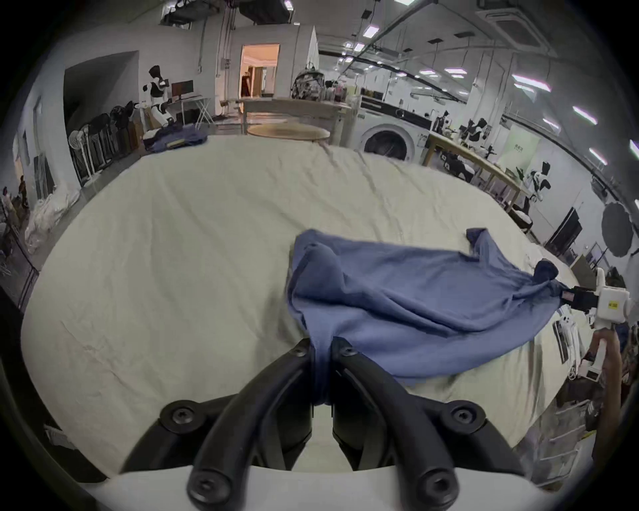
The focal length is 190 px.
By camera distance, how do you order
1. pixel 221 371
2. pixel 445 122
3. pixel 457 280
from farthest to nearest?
pixel 445 122, pixel 457 280, pixel 221 371

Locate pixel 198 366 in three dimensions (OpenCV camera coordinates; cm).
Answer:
(-14.3, 13.0, 16.9)

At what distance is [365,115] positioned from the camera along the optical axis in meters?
1.055

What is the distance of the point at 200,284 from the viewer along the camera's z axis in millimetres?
235

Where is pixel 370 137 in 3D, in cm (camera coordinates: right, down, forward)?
(37.6, -87.5, 119.8)

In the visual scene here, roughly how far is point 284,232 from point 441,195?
63.9 centimetres

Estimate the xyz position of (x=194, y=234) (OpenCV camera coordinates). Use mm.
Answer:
(-223, -39, 291)

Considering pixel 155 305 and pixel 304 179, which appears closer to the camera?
pixel 155 305

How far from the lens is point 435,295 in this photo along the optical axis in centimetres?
28.1

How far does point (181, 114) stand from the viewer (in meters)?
2.894

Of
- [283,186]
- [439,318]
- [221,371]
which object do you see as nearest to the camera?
[221,371]

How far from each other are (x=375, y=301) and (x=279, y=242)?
0.182 meters

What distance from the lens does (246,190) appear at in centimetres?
40.3

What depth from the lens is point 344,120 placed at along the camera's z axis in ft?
3.948

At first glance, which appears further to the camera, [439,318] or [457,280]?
[457,280]

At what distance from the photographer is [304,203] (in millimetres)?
404

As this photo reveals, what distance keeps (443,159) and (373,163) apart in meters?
4.694

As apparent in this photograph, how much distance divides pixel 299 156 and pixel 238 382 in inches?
26.02

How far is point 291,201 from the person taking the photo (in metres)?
0.401

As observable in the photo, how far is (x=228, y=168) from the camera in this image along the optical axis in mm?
468

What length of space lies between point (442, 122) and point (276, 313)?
288.39 inches

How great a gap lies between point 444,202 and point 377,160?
337 mm
